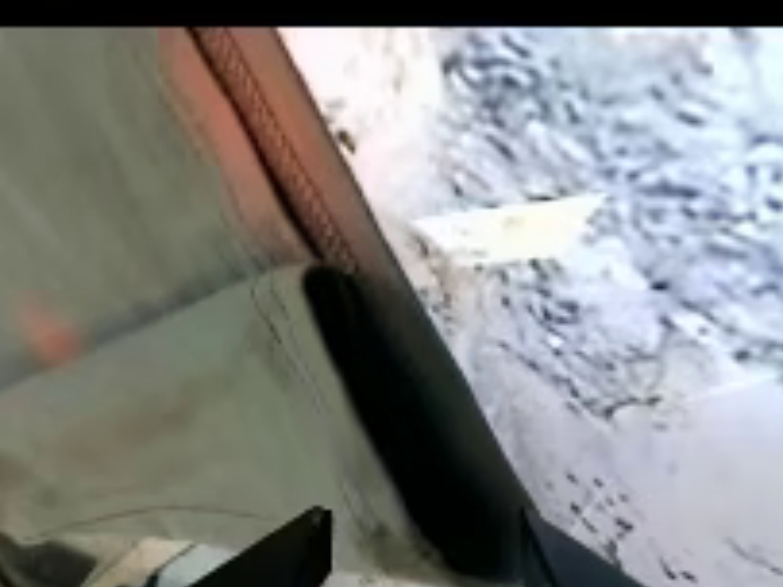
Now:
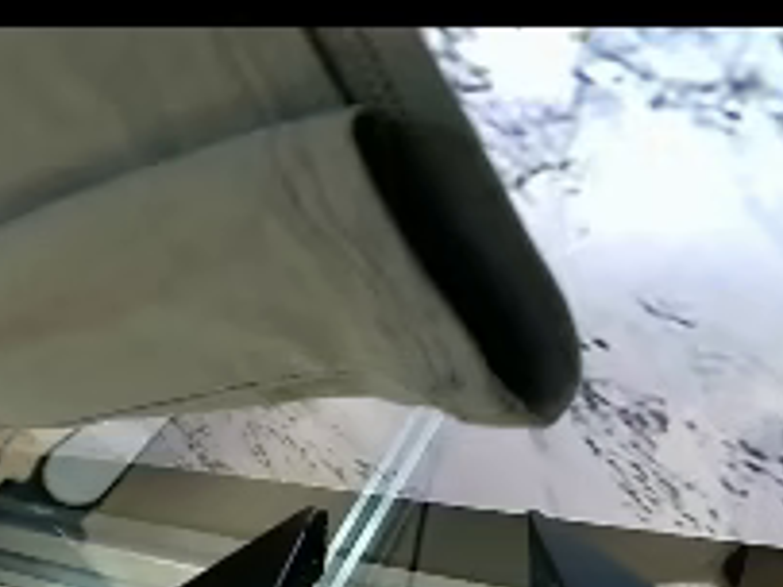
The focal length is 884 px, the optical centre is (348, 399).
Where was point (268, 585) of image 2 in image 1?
on the gripper
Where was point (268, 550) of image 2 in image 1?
on the gripper
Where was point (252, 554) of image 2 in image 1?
on the gripper
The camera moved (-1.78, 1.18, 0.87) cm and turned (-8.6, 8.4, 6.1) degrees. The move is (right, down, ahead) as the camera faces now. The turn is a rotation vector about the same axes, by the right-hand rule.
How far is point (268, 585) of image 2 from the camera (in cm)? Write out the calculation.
In image 1: it moves with the camera, so can't triangulate
Depth by eye: about 12.9 cm
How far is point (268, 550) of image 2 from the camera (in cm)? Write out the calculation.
In image 1: it moves with the camera, so can't triangulate
Depth by eye: about 14.3 cm
